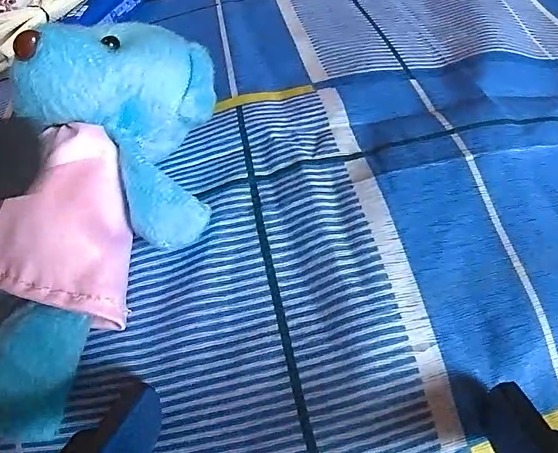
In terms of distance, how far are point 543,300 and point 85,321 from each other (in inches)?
5.58

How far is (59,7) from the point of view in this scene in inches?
8.06

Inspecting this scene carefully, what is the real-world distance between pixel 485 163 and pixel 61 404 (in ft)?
0.547

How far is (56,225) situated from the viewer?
11.5 cm

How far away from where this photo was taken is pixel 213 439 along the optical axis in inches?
4.17

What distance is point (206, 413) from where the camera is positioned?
0.361 feet

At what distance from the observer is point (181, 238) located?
0.133 meters

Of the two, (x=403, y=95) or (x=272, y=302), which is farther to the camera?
(x=403, y=95)

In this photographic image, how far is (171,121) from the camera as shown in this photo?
0.139 metres

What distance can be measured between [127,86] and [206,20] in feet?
0.434

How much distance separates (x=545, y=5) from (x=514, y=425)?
28.1cm

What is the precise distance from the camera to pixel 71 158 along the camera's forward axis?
0.394 feet

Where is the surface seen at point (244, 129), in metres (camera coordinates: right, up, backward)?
(-0.014, 0.039, -0.171)

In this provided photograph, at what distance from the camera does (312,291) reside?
0.127 m

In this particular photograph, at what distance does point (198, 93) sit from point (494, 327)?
12.3cm

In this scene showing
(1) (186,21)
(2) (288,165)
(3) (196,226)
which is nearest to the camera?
(3) (196,226)

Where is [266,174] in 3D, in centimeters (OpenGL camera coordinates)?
(-0.5, 1.9, -15.5)

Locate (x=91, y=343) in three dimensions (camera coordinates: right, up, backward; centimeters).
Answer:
(-6.2, -3.7, -12.6)

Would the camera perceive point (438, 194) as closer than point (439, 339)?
No

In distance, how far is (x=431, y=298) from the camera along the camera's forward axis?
0.397 feet

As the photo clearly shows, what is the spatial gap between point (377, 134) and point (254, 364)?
3.85 inches

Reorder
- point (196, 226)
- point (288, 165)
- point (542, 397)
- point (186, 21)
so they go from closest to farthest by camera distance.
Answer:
point (542, 397) → point (196, 226) → point (288, 165) → point (186, 21)

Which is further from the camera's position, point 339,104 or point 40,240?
point 339,104
